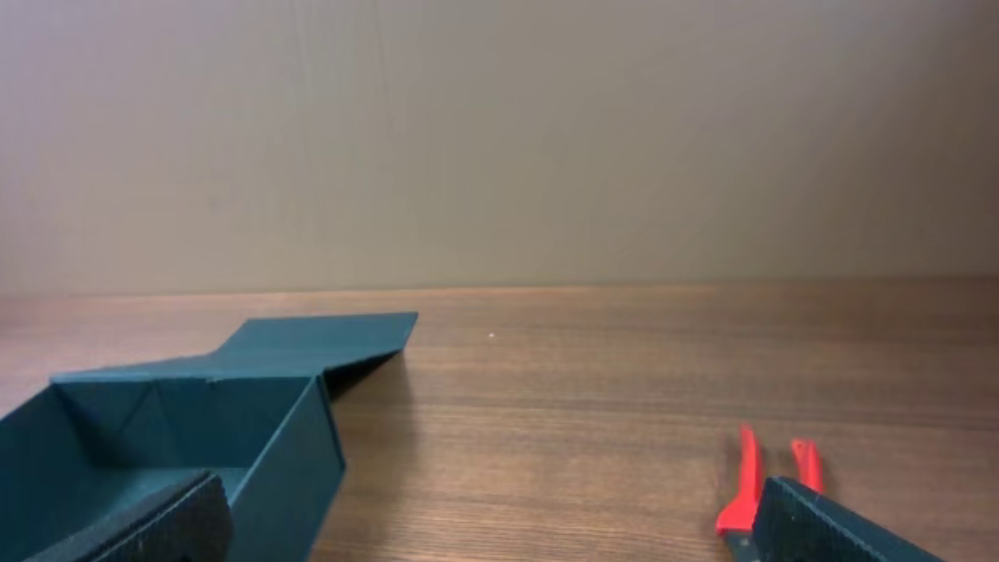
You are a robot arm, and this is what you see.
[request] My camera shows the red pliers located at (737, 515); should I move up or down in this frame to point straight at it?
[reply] Down.
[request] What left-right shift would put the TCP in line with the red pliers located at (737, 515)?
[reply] 5.2 inches to the right.
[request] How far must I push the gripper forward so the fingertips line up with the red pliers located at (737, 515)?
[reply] Approx. 6.0 inches.
